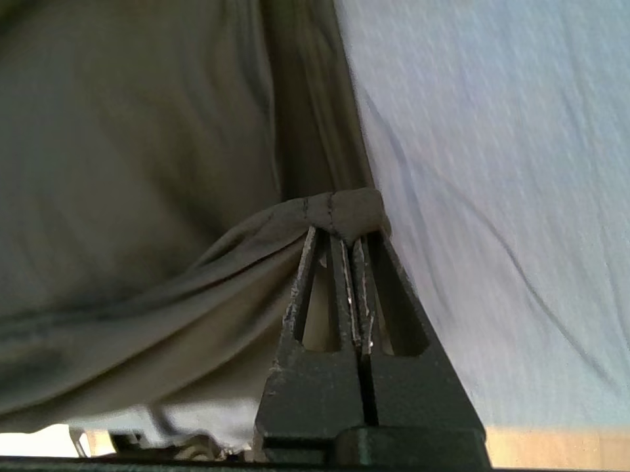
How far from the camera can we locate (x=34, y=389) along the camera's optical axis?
24.2 centimetres

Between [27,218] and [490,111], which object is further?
[27,218]

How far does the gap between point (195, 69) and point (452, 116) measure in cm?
11.7

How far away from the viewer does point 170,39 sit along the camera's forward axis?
19.4 centimetres

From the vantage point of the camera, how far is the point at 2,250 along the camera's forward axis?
24.6 centimetres

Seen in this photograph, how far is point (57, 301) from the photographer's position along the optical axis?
0.239m

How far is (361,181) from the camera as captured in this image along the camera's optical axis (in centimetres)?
19.4

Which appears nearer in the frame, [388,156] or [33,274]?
[388,156]

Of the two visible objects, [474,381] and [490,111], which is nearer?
[490,111]

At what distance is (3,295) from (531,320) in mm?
300

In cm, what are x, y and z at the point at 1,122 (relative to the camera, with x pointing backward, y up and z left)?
(-22.0, 6.1, 16.7)

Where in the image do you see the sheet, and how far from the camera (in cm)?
(543,196), 17.5 cm

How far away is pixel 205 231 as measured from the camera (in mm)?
216

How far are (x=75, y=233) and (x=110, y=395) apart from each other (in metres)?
0.092

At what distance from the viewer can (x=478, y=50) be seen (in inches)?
6.64

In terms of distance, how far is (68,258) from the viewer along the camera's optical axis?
0.231 metres

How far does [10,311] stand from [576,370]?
1.052 feet

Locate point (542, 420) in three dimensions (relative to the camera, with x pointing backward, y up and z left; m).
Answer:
(-0.221, -0.096, -0.118)
